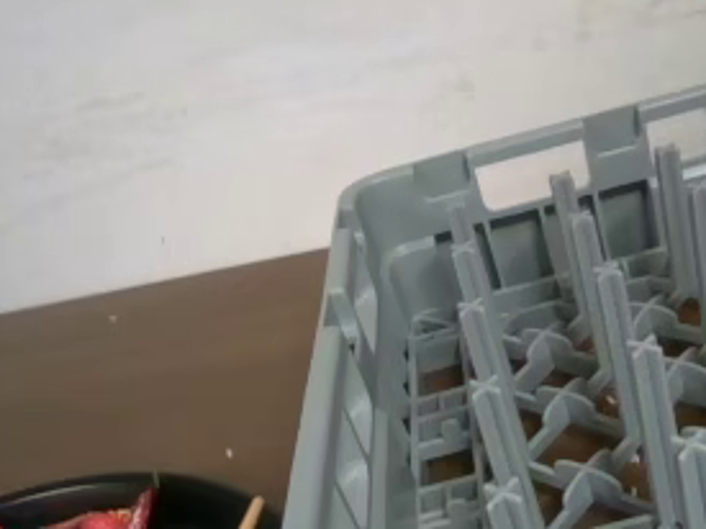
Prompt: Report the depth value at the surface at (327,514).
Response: 0.234 metres

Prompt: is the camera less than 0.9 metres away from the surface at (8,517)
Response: Yes

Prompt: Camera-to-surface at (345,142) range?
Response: 0.628 metres

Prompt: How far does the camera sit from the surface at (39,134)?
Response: 0.677 metres

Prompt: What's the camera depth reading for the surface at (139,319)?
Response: 0.659 metres

